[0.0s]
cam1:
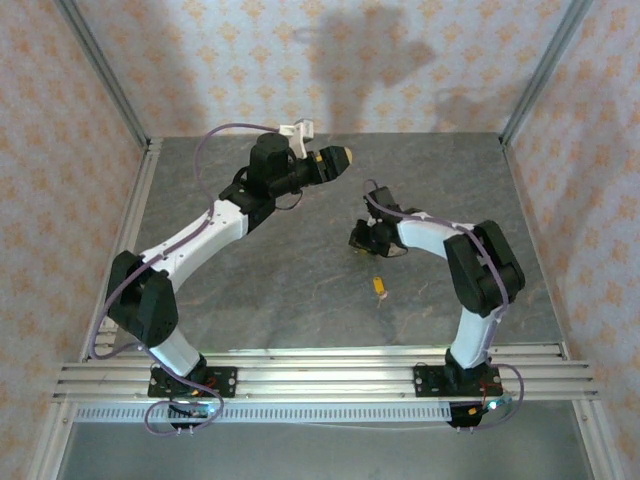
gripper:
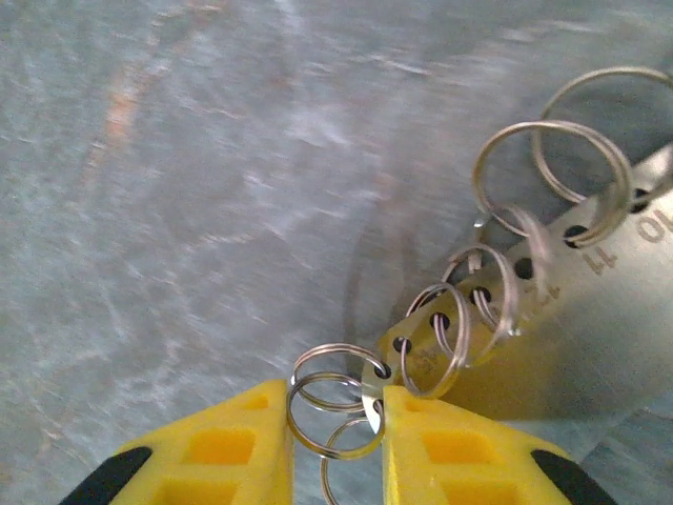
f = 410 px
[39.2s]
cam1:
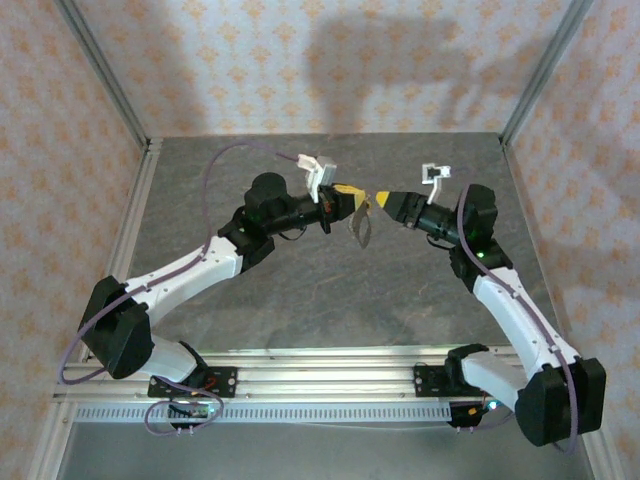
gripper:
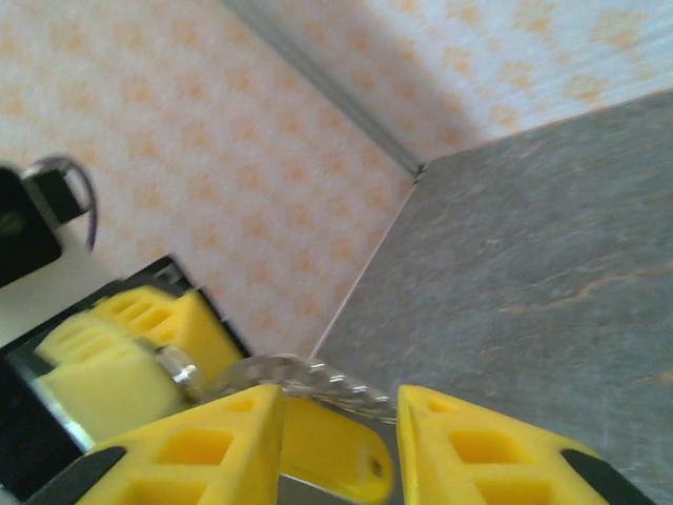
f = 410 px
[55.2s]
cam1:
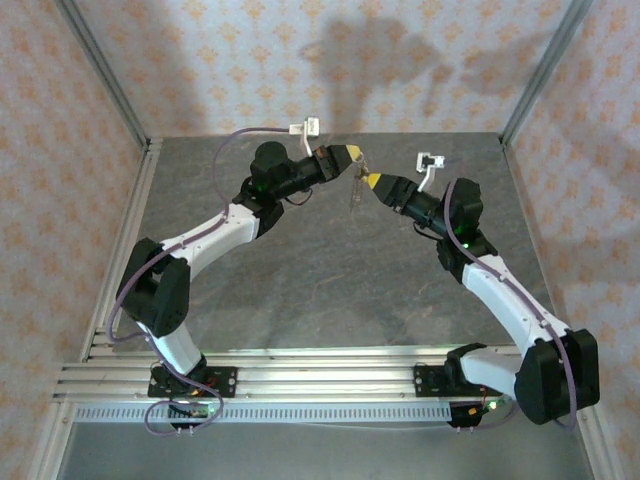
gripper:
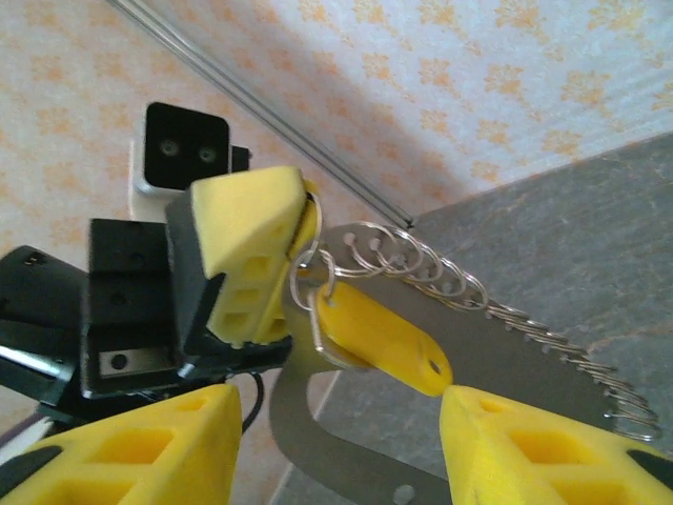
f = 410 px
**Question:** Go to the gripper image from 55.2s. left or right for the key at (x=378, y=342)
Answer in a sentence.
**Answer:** The key at (x=378, y=342) is positioned to the gripper's right.

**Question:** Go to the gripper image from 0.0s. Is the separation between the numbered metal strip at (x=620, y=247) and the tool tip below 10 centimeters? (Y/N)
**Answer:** Y

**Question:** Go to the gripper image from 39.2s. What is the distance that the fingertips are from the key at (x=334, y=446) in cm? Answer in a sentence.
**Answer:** The separation between the fingertips and the key at (x=334, y=446) measures 4.0 centimeters.

